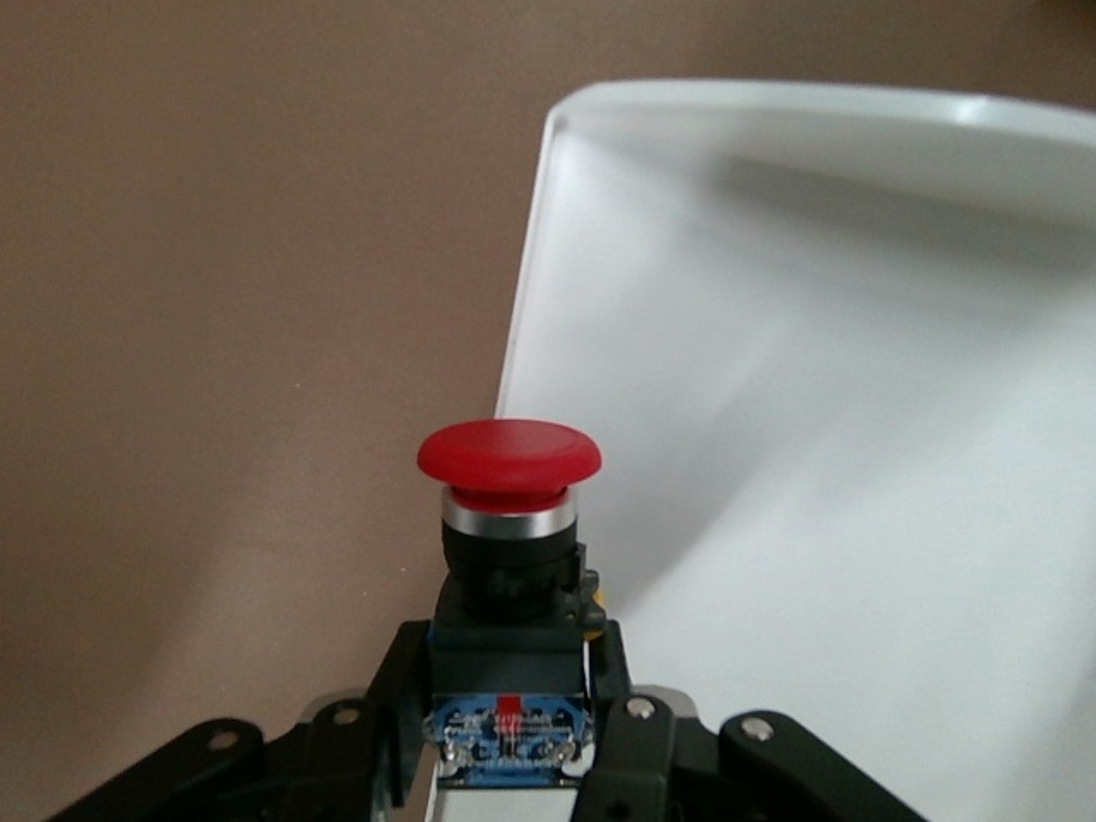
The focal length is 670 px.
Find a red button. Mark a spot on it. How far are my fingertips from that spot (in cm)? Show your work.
Where the fingertips would meet: at (508, 655), depth: about 16.4 cm
Red button: at (500, 463), depth: about 13.6 cm
Forward = object depth - fingertip depth = 13.6 - 16.4 = -2.8 cm
Right of the fingertips: about 0.0 cm
Down from the fingertips: about -5.0 cm
Straight-line distance = sqrt(forward^2 + right^2 + down^2) = sqrt((-2.8)^2 + 0.0^2 + (-5.0)^2) = 5.7 cm
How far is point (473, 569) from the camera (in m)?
0.141
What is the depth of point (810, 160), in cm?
16.0
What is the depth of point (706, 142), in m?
0.157
